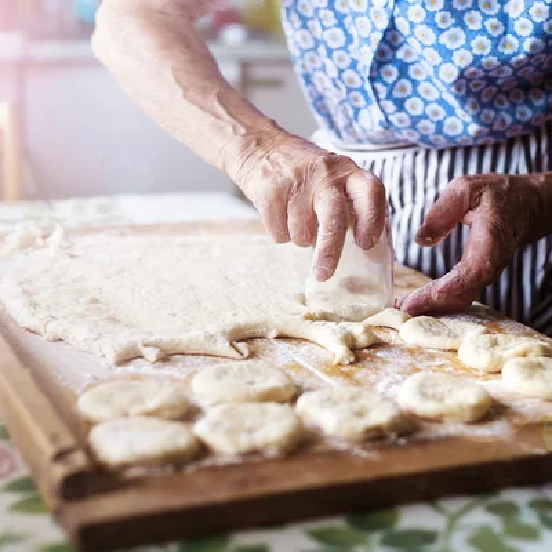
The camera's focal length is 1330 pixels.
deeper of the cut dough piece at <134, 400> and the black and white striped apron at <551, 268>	the black and white striped apron
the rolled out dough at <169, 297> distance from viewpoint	1114 millimetres
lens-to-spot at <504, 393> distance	959 millimetres
